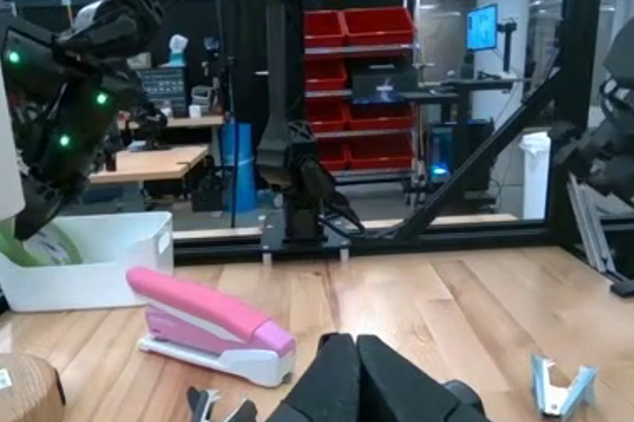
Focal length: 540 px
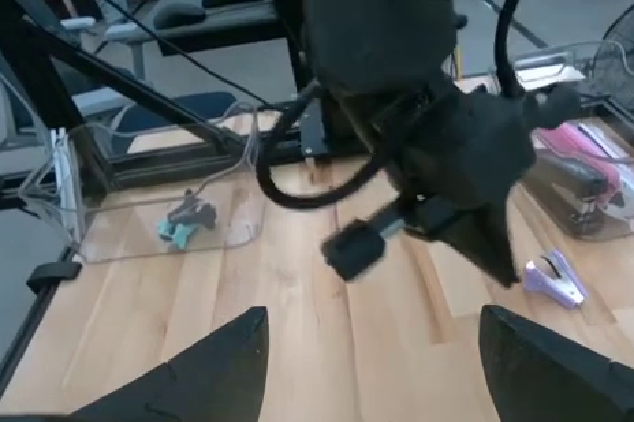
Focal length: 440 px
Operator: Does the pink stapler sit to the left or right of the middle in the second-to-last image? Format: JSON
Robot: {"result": "left"}
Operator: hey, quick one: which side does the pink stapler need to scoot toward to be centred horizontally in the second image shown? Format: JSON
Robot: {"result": "left"}
